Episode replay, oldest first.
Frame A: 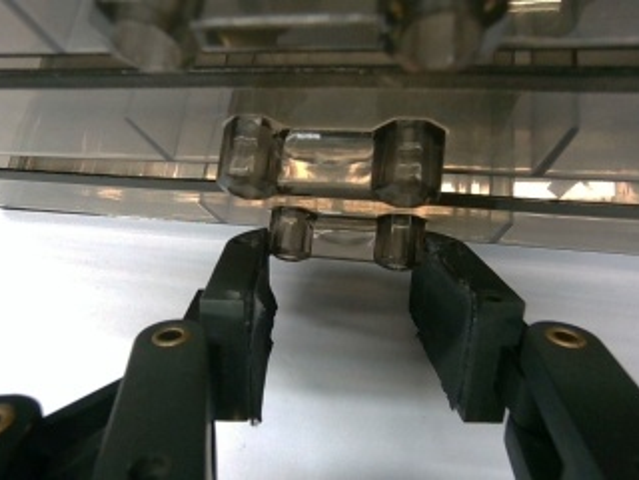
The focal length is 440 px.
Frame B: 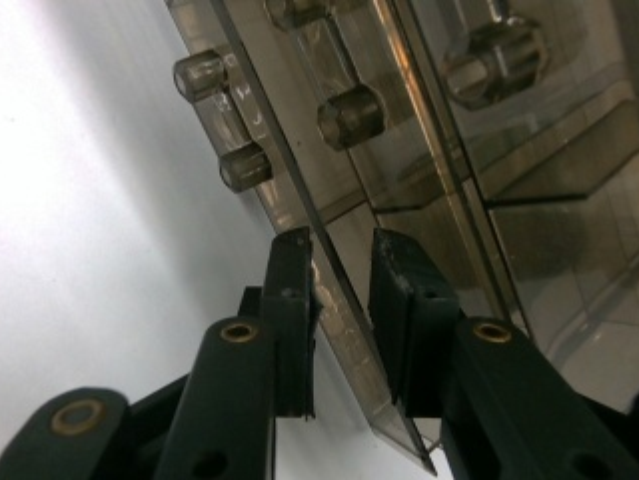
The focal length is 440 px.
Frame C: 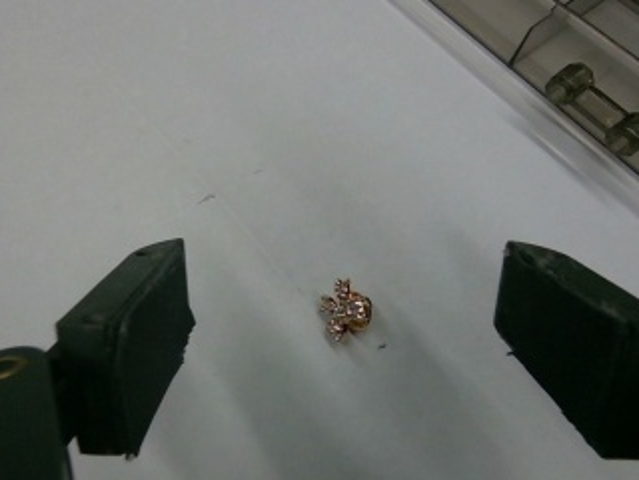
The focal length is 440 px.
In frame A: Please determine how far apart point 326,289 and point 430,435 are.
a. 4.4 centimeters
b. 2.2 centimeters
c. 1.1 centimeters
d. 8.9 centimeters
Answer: a.
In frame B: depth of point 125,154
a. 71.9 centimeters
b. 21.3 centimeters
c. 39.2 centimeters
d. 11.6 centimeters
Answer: d.
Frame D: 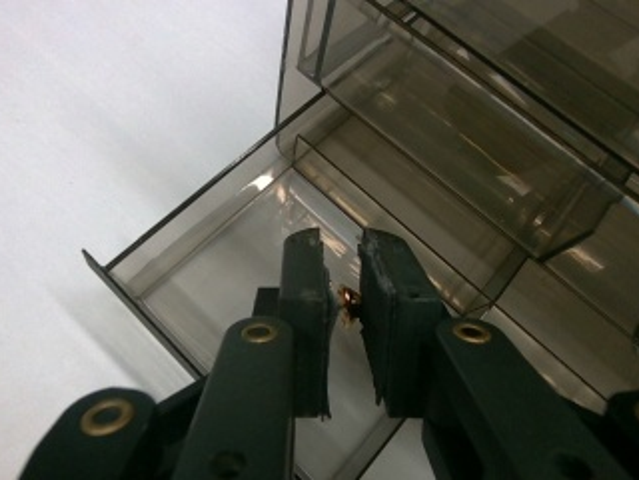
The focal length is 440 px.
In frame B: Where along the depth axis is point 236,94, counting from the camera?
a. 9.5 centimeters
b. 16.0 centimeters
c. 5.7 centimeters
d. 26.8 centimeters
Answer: a.
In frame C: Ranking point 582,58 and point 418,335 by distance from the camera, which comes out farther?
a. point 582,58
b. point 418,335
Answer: a.
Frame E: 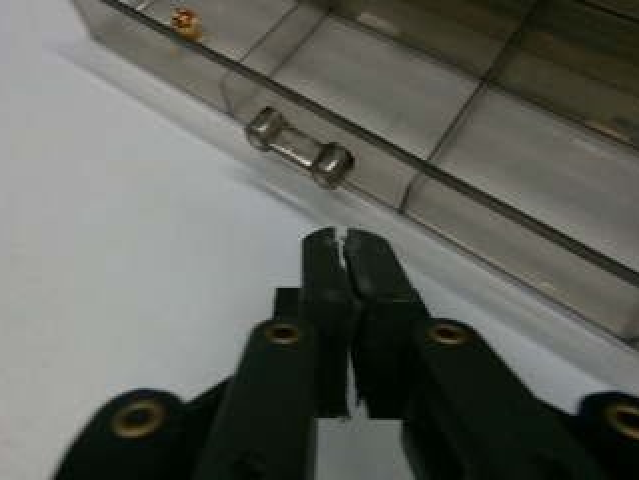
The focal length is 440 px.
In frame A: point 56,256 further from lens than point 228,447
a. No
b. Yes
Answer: b.
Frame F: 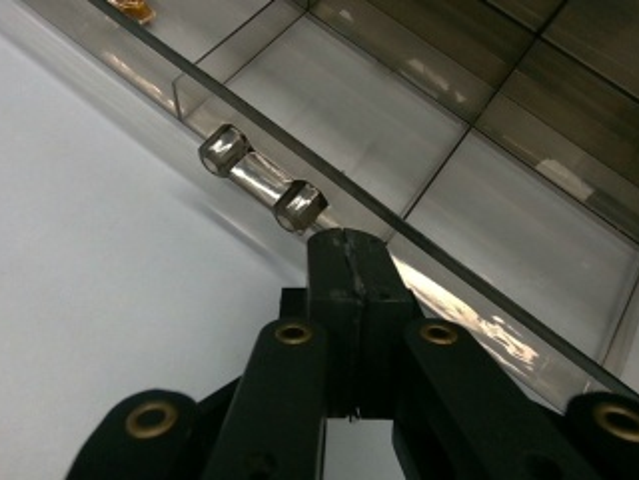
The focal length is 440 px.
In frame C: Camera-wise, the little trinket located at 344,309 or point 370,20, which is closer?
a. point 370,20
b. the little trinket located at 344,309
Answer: b.
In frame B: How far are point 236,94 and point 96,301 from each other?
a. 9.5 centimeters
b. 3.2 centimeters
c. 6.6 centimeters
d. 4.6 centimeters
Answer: c.
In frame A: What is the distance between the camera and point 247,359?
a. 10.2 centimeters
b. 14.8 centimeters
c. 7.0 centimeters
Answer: c.
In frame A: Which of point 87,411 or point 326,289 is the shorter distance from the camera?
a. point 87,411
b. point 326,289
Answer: a.
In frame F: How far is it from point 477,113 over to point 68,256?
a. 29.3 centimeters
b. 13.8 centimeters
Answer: b.
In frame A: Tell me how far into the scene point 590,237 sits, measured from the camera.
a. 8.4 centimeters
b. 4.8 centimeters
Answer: a.
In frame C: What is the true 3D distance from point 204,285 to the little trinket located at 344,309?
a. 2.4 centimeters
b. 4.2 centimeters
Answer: b.
